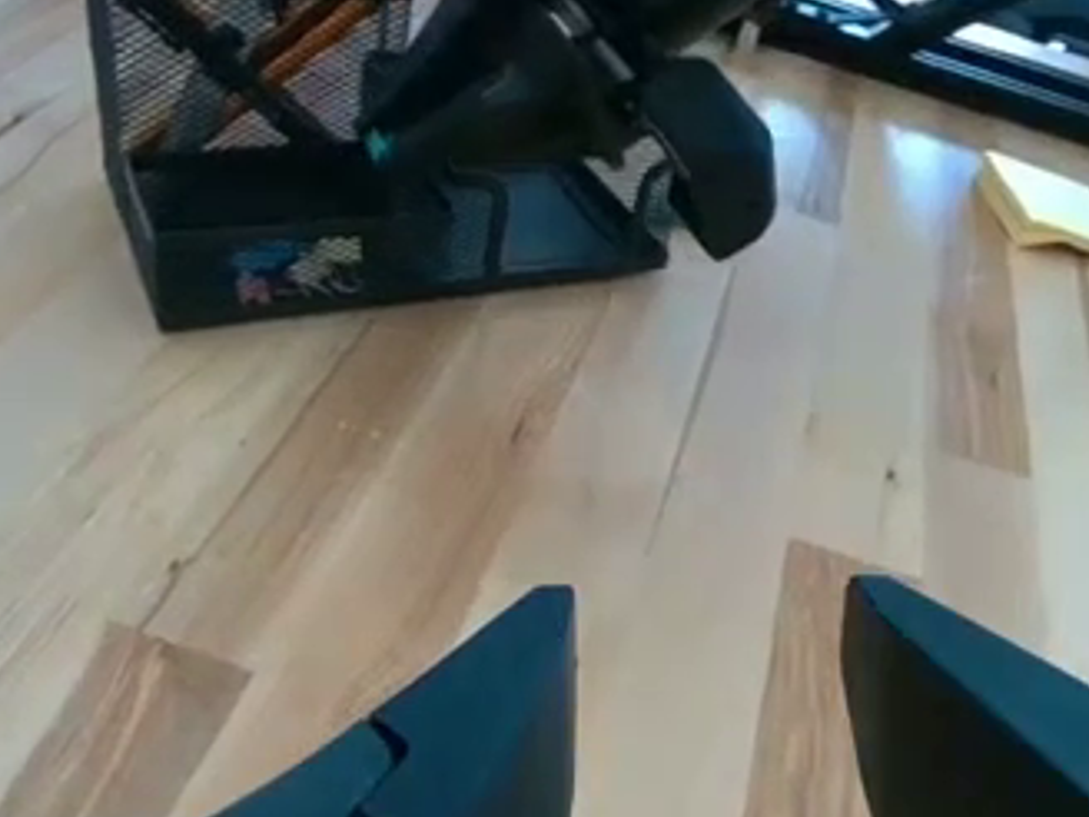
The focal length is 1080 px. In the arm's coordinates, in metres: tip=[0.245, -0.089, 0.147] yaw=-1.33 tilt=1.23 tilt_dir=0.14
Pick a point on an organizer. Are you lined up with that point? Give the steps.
Organizer: at (273, 227)
Where the gripper would land if it went straight down: below the image
Error right in the image ≈ -0.098 m
Error up in the image ≈ 0.257 m
Image right, in the arm's axes = (cos(yaw), sin(yaw)) = (cos(-1.33), sin(-1.33)) = (0.238, -0.971)
Image up, in the arm's axes = (-sin(yaw), cos(yaw)) = (0.971, 0.238)
Move = error right × image right + error up × image up = -0.098 × (0.238, -0.971) + 0.257 × (0.971, 0.238) = (0.226, 0.156) m
Goal = tip + move = (0.245, -0.089) + (0.226, 0.156) = (0.471, 0.067) m
Length of the move = √(0.226² + 0.156²) = 0.275 m
Lined up (within 0.02 m)? 0.275 ≥ 0.02, so no
